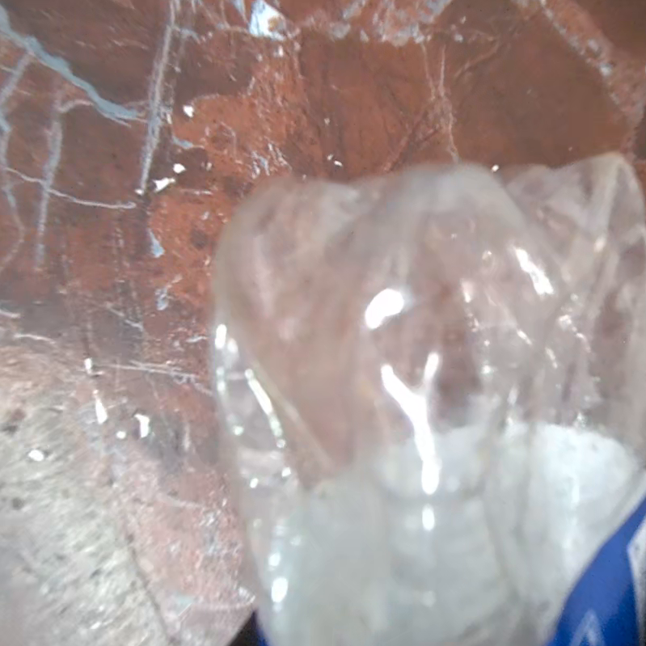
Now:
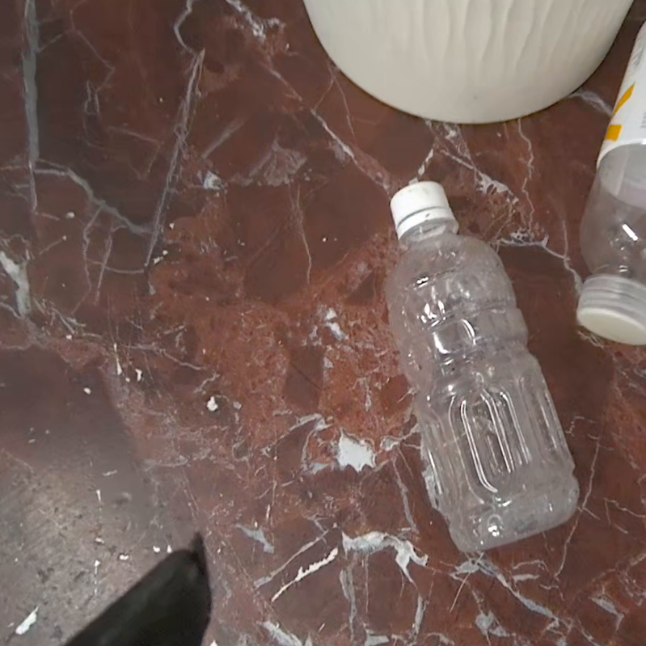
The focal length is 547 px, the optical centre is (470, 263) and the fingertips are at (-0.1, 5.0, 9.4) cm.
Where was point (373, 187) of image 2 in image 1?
[582, 71]
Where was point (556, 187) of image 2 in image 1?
out of view
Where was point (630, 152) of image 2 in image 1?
out of view
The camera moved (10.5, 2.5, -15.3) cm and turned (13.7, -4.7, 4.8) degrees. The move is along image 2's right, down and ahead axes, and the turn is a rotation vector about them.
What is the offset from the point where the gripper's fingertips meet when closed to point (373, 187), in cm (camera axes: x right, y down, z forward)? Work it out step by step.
Match in image 1: (582, 71)
Lens distortion: small
Corrected for the turn = (582, 71) rotated by (-13.7, 4.7, -4.8) degrees = (612, 197)
Disparity in x = 612 − 373 = 239 px
Pixels from centre = 612 − 470 = 142 px
Depth = (focal length × move right − pixels from centre × move ahead) ÷ disparity = (547 × 10.5 − 142 × (-15.3)) ÷ 239 = (5743.5 − (-2172.6)) ÷ 239 = 7916.1 ÷ 239 = 33.1 cm
Right of the camera ≈ -5.9 cm
Down from the camera ≈ -4.3 cm
From the fingertips = (right, down, depth) − fingertips = (-5.9, -4.3, 33.1) − (-0.1, 5.0, 9.4) = (-5.8, -9.3, 23.7) cm
Between the fingers? no
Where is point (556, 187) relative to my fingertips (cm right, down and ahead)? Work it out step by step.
Match in image 1: out of view, so can't triangulate
Estimated depth ≈ 33.8 cm
Right of the camera ≈ 5.3 cm
Down from the camera ≈ -4.4 cm
From the fingertips = (right, down, depth) − fingertips = (5.3, -4.4, 33.8) − (-0.1, 5.0, 9.4) = (5.4, -9.4, 24.4) cm
Between the fingers? no
